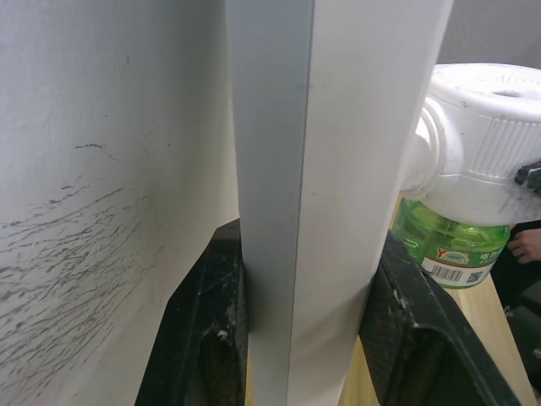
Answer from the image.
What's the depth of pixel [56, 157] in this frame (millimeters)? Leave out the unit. 70
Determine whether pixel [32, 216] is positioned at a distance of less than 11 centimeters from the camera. yes
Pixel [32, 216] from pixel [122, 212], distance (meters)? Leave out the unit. 0.027
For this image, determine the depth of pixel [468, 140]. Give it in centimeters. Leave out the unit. 9.4
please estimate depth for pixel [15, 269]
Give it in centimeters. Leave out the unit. 6.8
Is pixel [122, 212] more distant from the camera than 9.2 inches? no
